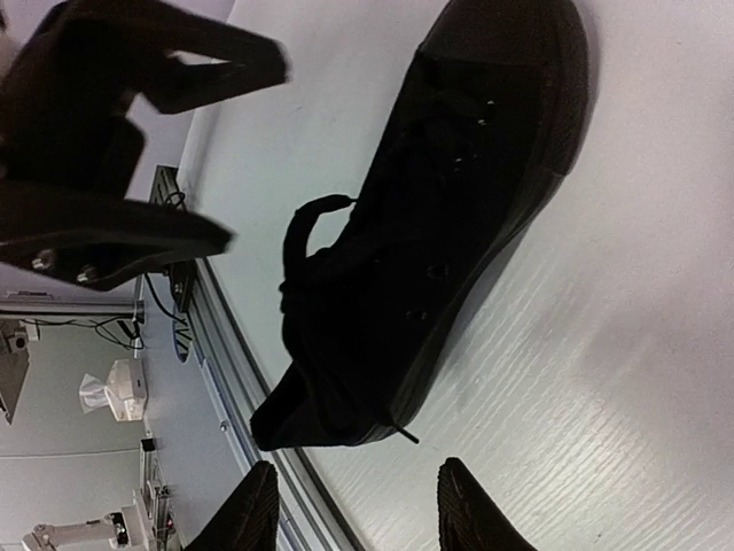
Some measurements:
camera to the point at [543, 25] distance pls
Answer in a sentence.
The point at [543, 25] sits 10.9 cm from the camera.
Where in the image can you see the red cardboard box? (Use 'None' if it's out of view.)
None
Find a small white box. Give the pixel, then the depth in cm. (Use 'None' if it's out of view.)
[118, 392], 70.2 cm
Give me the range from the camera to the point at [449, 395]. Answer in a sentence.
From where the picture was taken, the point at [449, 395] is about 18.5 cm away.
